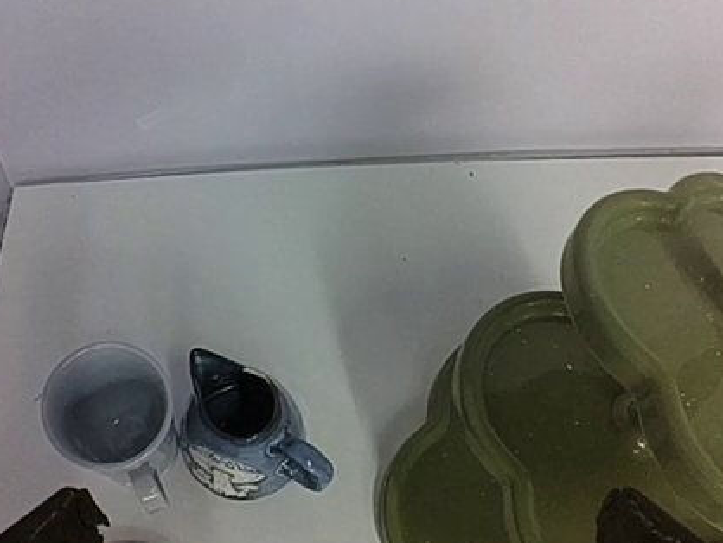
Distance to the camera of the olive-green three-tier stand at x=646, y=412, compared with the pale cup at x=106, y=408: closer.
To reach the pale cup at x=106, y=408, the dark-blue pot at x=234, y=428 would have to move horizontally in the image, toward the left.
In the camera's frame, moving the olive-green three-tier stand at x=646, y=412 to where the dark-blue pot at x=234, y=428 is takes 19.3 centimetres to the left, 6.1 centimetres down and 16.9 centimetres forward.
